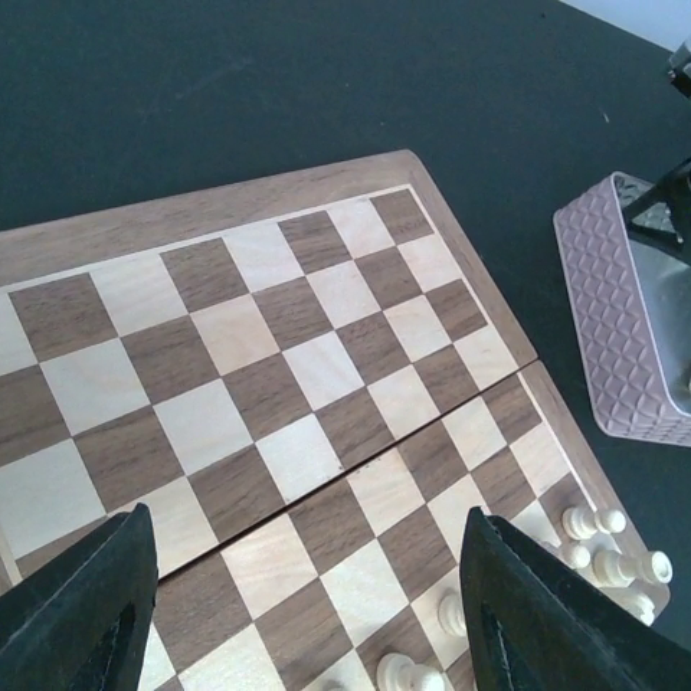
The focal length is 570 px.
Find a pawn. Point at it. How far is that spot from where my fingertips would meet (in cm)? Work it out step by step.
Where the fingertips would meet: pixel (311, 544), depth: about 9.6 cm
Pawn: pixel (582, 521), depth: about 27.3 cm
Ahead = object depth - fingertip depth = 27.3 - 9.6 = 17.7 cm
Right of the fingertips: about 13.3 cm
Down from the fingertips: about 5.1 cm
Total distance = sqrt(ahead^2 + right^2 + down^2) = sqrt(17.7^2 + 13.3^2 + 5.1^2) = 22.7 cm
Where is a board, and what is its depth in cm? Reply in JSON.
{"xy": [300, 605], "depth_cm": 21.2}
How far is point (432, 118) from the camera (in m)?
0.392
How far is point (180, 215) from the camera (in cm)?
25.1
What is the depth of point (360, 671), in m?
0.213
